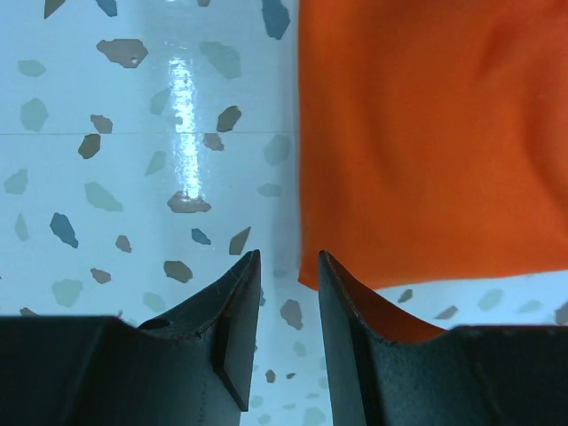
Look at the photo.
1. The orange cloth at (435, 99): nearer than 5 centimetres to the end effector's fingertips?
No.
